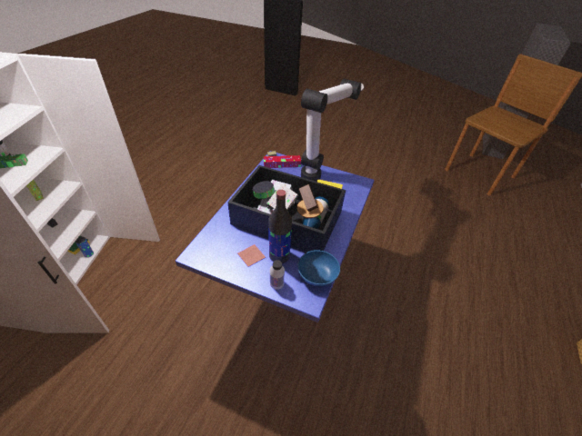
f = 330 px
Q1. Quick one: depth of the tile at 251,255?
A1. 121 centimeters.

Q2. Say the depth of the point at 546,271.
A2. 207 centimeters.

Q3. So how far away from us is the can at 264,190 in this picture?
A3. 128 centimeters.

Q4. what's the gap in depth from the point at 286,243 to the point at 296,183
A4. 25 centimeters.

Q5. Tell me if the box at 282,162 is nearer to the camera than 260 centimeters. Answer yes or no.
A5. Yes.

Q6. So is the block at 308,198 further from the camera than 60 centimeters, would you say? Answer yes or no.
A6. Yes.

